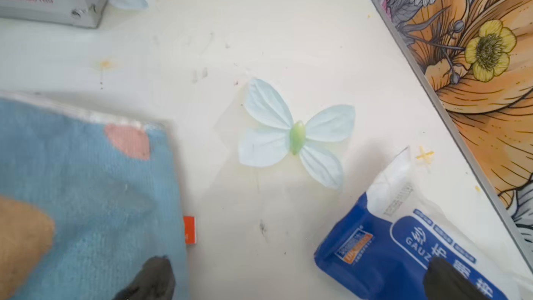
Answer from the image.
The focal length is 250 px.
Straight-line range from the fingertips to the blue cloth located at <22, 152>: 16.0 cm.
